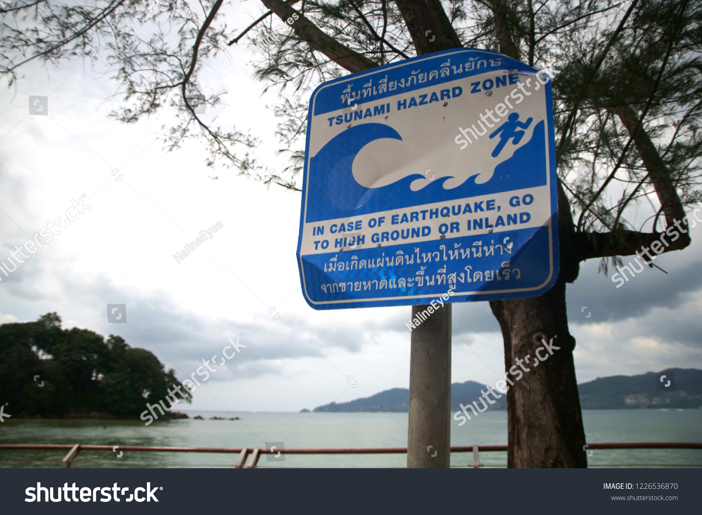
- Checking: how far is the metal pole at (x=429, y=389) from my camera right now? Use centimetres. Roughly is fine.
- 110 cm.
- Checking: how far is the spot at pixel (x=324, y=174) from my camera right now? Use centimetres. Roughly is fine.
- 118 cm.
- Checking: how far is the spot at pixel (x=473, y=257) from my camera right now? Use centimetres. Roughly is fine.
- 94 cm.
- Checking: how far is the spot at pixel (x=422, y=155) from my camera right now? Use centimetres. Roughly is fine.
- 108 cm.
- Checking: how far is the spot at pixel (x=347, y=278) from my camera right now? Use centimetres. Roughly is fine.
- 104 cm.
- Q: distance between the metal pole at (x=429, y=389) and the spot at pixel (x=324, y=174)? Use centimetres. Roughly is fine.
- 56 cm or so.
